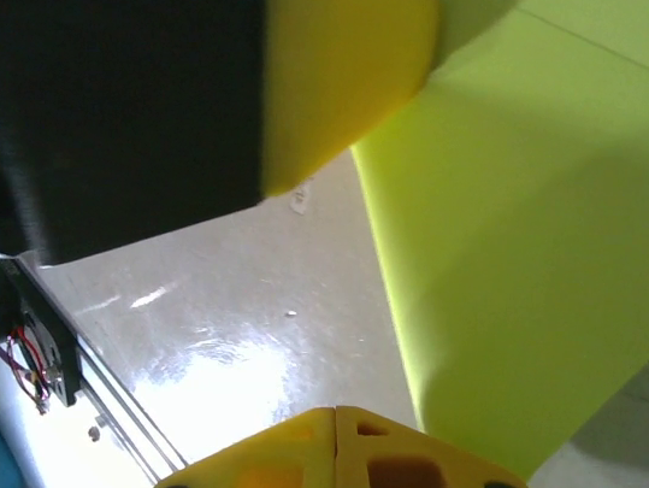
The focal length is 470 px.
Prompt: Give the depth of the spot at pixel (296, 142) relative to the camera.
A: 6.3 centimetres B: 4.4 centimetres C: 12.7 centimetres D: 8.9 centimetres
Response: A

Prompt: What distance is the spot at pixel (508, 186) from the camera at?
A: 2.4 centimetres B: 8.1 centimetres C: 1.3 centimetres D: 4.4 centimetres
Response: B

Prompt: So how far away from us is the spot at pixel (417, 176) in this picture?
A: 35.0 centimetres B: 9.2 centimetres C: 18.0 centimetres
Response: B

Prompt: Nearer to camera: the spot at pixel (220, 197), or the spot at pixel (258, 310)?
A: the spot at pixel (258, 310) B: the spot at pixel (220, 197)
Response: B

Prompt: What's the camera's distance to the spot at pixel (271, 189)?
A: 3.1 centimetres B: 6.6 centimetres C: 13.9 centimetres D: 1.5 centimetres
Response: B

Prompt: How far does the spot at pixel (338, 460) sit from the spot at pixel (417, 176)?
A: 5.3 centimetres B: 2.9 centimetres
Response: A

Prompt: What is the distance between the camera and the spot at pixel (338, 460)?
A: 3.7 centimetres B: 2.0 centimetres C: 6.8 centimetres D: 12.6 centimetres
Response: C

